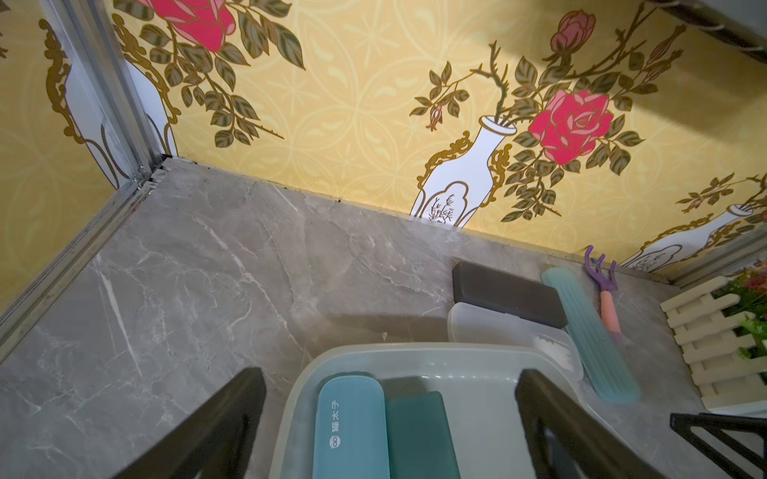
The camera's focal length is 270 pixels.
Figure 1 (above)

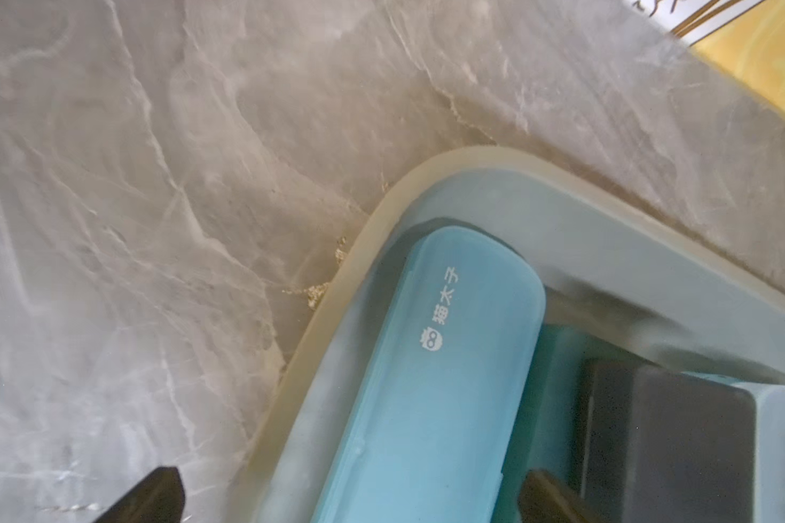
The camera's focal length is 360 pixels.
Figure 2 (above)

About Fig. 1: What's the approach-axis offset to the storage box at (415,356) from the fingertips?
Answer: 158 mm
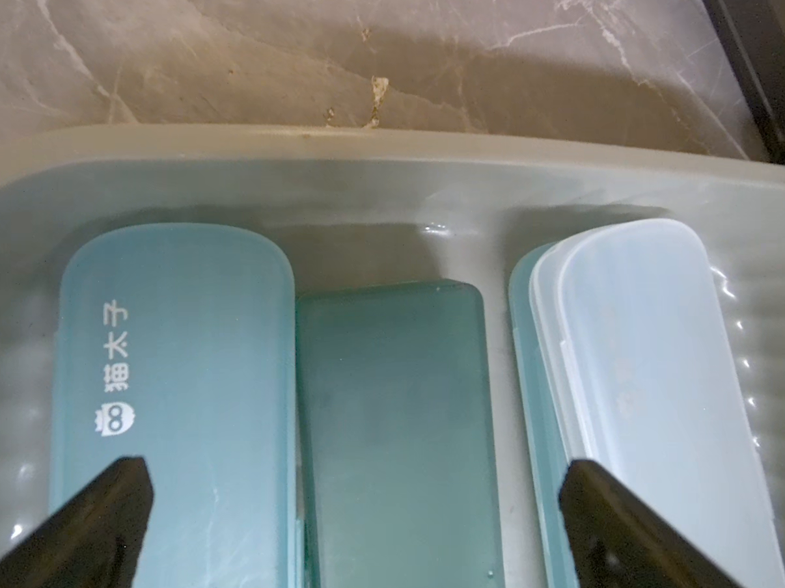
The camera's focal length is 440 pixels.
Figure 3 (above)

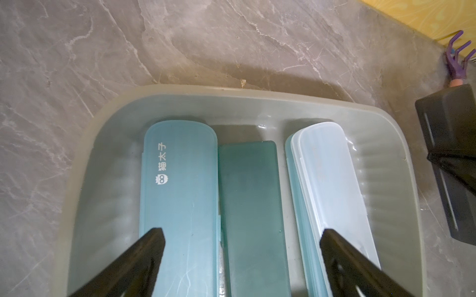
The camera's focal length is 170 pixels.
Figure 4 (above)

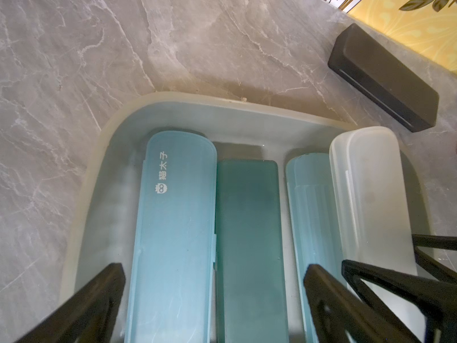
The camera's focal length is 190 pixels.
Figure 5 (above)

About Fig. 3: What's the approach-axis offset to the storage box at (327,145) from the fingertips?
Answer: 54 mm
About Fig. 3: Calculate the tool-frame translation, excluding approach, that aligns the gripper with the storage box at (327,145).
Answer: left: 5 mm; up: 55 mm
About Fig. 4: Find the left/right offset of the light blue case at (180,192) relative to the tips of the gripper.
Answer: left: 58 mm
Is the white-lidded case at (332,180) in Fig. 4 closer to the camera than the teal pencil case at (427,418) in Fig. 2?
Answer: no
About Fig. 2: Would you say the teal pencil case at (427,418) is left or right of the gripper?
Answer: right
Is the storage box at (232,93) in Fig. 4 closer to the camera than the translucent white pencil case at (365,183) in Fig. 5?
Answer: yes
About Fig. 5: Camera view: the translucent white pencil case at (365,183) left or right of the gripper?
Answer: right
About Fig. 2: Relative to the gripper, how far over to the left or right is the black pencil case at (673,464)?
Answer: right: 135 mm
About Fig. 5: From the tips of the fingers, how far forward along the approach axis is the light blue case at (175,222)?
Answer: 78 mm
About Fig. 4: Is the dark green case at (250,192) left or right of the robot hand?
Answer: right
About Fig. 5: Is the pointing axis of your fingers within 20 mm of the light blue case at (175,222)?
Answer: no
